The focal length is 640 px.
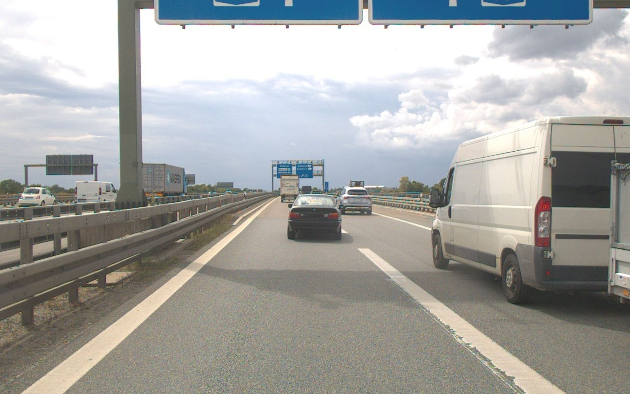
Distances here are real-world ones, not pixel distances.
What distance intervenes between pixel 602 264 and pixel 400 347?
7.25 ft

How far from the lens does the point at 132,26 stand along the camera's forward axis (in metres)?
14.8

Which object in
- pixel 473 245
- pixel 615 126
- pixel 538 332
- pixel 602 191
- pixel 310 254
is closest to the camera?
pixel 602 191

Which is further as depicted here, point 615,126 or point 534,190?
point 534,190

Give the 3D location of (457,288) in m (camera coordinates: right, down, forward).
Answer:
(2.25, 1.37, 10.09)

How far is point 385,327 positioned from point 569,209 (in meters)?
2.68

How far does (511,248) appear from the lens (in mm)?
8916

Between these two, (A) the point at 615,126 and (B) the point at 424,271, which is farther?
(B) the point at 424,271

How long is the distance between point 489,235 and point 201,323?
4.81m

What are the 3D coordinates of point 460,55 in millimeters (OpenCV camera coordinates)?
(3466, -3194, 15104)

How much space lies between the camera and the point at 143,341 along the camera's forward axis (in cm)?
646

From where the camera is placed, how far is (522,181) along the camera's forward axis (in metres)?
8.71

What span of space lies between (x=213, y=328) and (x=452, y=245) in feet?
20.1

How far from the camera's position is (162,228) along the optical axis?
1386cm

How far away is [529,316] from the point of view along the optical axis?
26.1ft

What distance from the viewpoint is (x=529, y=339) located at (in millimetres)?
6662

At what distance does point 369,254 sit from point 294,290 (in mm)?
6121

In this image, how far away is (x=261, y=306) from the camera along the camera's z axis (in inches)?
330

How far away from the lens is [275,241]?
18845 millimetres

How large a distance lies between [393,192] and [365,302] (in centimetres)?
5269

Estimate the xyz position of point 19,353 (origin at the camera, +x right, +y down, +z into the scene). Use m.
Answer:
(-2.86, 1.44, 6.16)

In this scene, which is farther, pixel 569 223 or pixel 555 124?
pixel 555 124

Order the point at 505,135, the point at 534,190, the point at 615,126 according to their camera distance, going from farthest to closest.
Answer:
the point at 505,135 > the point at 534,190 > the point at 615,126
